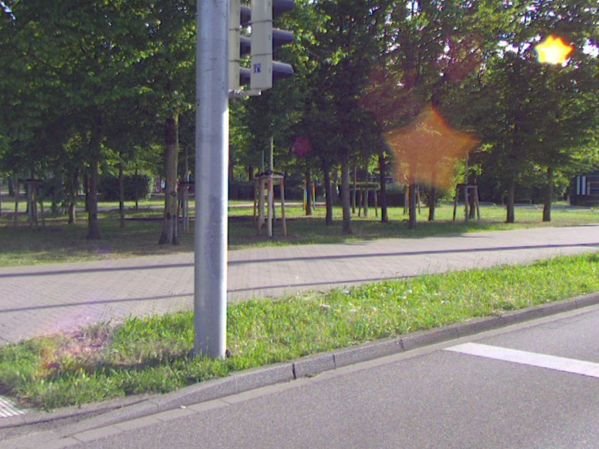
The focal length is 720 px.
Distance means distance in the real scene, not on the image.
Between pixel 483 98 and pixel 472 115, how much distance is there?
2.78ft

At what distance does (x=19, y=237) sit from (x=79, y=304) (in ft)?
29.7

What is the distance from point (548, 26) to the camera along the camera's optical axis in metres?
24.6

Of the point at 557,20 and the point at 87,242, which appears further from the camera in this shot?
the point at 557,20

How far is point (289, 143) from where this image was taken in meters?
29.4

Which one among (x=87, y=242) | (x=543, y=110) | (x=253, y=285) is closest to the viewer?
(x=253, y=285)

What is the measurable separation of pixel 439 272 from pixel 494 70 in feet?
68.1

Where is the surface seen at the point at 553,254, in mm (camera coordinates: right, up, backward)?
(4654, -512, -14176)

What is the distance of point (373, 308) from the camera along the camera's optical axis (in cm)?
807

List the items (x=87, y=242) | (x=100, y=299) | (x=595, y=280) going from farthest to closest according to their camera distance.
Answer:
(x=87, y=242), (x=595, y=280), (x=100, y=299)

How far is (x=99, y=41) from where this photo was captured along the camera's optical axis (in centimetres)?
1304

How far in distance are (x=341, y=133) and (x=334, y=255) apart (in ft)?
17.6

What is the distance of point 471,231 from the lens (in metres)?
19.3

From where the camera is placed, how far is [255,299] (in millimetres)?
8097

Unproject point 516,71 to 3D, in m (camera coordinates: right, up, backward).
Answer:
(7.00, 4.83, -24.49)

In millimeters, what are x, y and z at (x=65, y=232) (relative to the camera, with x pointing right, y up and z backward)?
(-6092, -202, -18065)

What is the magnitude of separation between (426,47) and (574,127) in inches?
232

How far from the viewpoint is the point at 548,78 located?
2475 cm

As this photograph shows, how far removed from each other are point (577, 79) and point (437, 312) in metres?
21.9

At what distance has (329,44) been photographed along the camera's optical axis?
17.8 m

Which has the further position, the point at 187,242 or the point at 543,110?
the point at 543,110

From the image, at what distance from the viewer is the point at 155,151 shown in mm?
35771

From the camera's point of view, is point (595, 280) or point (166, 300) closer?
point (166, 300)
